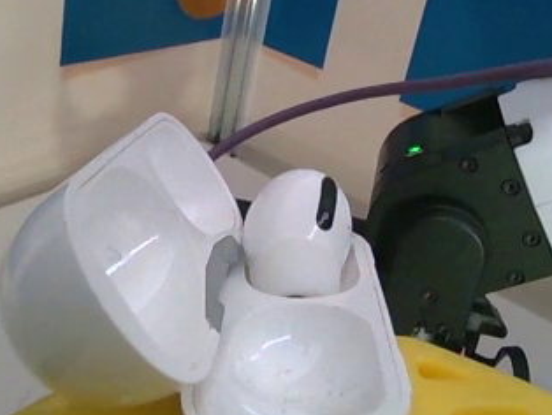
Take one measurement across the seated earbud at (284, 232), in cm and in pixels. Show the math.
True size ≈ 1.3 cm
Opposite edges: (245, 232), (352, 232)
Size in the image = 352 - 245 = 107 px
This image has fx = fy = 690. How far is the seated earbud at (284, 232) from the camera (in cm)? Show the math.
Depth = focal length * true size / size in the image = 690 * 1.3 / 107 = 8.4 cm
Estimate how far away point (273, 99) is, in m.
0.927
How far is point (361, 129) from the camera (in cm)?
85.2
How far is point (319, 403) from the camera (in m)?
0.061
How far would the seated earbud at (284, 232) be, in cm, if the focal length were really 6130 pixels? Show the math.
Depth = focal length * true size / size in the image = 6130 * 1.3 / 107 = 74.5 cm
